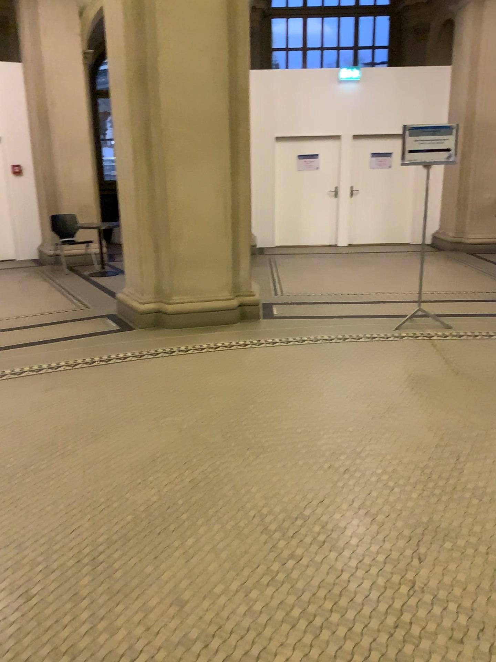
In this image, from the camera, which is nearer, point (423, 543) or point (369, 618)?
point (369, 618)

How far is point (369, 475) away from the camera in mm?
2570

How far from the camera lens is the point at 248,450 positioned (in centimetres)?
284

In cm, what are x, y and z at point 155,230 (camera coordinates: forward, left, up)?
(495, 83, 84)

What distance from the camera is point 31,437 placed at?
9.84ft

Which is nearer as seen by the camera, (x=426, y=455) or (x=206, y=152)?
(x=426, y=455)

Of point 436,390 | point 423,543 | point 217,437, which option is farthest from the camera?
point 436,390

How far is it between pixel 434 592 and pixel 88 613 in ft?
3.79

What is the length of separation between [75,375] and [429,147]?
351cm

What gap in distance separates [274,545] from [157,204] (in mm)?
3505

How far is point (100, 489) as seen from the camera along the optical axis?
249 cm

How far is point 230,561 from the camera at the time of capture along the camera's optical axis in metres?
2.02

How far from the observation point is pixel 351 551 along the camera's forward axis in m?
2.07

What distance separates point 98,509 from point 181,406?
1114mm

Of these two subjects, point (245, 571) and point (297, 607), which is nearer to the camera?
point (297, 607)

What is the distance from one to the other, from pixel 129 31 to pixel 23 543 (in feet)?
13.4

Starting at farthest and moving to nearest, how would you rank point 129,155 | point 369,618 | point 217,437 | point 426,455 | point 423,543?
1. point 129,155
2. point 217,437
3. point 426,455
4. point 423,543
5. point 369,618

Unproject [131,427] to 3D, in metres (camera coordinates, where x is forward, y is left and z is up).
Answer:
(3.12, 0.65, -0.58)

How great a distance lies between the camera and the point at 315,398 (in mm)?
3467

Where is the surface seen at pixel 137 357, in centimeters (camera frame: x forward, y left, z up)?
(428, 86, -26)

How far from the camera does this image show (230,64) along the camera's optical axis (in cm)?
473

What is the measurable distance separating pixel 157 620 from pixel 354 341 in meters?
3.15

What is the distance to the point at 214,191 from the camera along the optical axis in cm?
498
